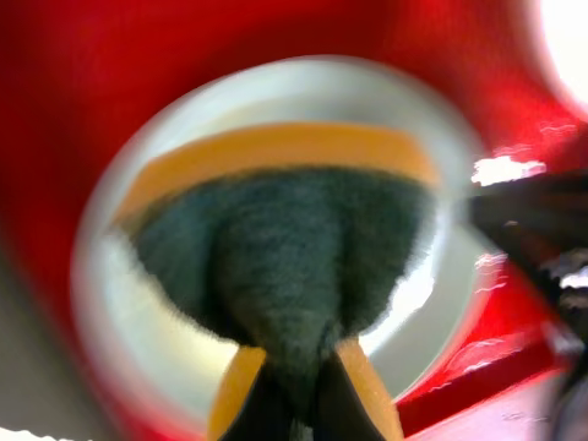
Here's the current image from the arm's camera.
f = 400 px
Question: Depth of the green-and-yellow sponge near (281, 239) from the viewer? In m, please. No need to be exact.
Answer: about 0.08m

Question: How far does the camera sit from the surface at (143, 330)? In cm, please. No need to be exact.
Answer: about 18cm

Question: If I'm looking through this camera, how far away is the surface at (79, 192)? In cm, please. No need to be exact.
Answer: about 16cm

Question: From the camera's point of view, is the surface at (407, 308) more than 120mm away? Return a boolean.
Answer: true

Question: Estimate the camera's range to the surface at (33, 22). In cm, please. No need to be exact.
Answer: about 14cm

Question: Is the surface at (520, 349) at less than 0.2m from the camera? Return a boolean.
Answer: false

